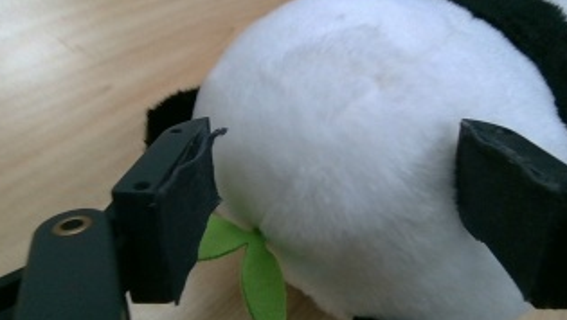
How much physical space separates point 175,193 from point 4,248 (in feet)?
0.421

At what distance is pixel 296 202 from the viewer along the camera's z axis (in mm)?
127

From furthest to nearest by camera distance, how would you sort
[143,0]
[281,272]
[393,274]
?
[143,0], [281,272], [393,274]

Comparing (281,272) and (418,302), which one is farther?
(281,272)

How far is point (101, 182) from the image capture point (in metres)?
0.186

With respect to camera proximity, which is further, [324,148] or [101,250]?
[324,148]

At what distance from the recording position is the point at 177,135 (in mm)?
92

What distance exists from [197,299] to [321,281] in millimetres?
60

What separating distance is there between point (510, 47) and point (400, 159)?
6.2cm

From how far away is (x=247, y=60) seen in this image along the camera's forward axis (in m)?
0.142

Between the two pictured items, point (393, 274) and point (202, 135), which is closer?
point (202, 135)

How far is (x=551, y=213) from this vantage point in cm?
6.7

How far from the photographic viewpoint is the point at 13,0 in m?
0.247

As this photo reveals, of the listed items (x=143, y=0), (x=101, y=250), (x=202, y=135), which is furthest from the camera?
(x=143, y=0)

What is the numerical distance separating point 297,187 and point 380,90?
0.134ft

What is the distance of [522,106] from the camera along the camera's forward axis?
0.124 m

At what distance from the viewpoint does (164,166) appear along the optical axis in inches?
3.06

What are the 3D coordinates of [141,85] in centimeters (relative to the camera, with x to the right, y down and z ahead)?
(-8.2, -4.3, 22.7)

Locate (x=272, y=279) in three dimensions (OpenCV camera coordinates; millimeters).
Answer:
(-4, 41, 137)

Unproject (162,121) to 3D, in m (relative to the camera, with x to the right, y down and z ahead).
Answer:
(-0.065, -0.021, 0.211)

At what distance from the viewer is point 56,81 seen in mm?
216

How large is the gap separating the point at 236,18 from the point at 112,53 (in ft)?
0.306

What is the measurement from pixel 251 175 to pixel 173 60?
0.141 m
